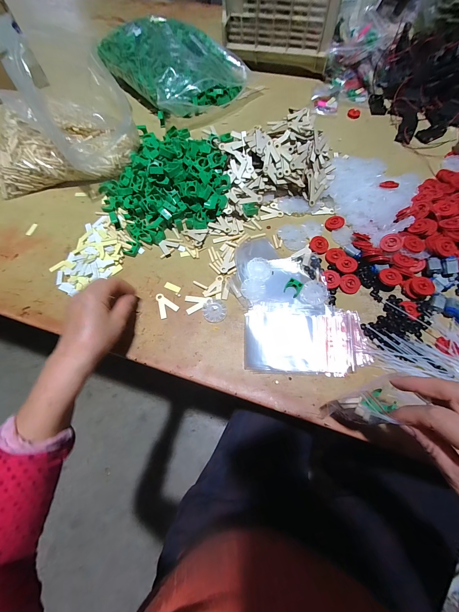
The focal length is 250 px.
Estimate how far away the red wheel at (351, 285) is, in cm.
40.7
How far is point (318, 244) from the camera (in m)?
0.433
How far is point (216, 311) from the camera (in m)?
0.389
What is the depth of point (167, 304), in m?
0.400
